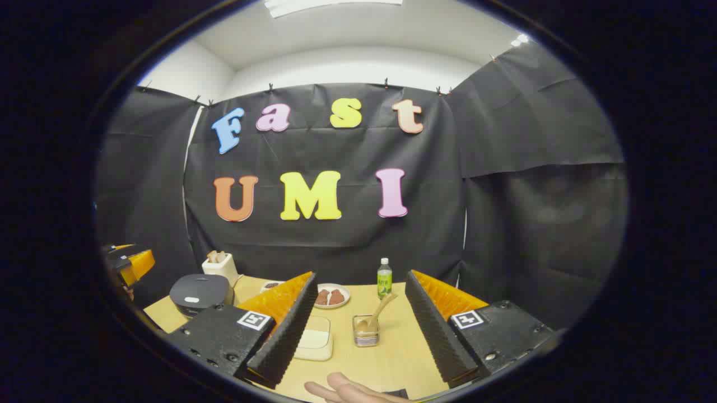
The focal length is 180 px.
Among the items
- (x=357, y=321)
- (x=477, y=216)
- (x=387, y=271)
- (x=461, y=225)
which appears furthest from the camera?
(x=461, y=225)

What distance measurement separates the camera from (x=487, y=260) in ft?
2.476

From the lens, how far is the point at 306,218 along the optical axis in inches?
38.95

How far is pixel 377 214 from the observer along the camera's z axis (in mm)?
995

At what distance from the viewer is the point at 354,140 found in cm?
102.0

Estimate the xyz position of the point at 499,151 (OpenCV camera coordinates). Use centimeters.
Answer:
(70.1, -30.5, 64.5)

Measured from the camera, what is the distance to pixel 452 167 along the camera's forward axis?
984mm

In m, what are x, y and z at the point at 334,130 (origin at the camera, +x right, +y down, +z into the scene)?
(-0.153, -0.527, 1.009)

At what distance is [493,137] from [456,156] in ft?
1.080

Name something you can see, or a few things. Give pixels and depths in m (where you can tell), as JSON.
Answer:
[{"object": "green-labelled plastic bottle", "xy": [383, 279], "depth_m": 0.681}, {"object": "small clear square chopstick holder", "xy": [364, 336]}, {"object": "pale wooden spoon", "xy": [379, 311], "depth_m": 0.438}]

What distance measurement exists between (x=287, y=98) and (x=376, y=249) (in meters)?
1.285

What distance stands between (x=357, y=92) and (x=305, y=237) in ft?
3.766

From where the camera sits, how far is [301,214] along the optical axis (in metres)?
0.989

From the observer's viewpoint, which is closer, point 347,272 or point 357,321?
point 357,321

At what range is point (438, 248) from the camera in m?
0.964

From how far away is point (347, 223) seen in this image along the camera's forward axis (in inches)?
39.21

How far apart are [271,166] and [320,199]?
37.9 centimetres

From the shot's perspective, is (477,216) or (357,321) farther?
(477,216)
